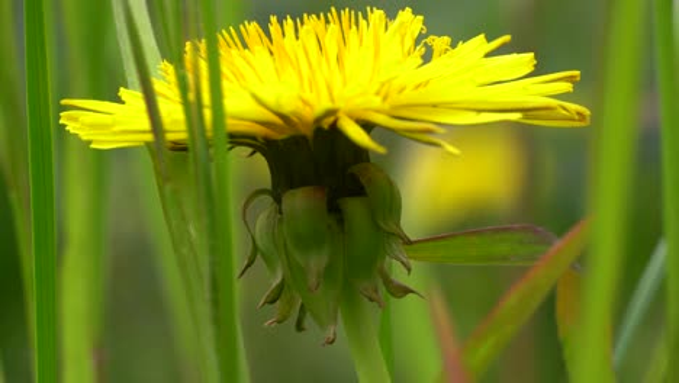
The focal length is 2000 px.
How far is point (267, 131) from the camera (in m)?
0.17
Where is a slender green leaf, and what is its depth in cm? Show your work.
Location: (521, 301)
Edge pixels: (466, 366), (586, 222)
Size in pixels = √((586 - 466)² + (366 - 222)²) = 187 px
Actual size ≈ 1.5 cm
Distance = focal length × actual size / size in pixels = 2000 × 1.5 / 187 = 16.0 cm
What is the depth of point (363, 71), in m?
0.17
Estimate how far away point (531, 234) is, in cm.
17.3
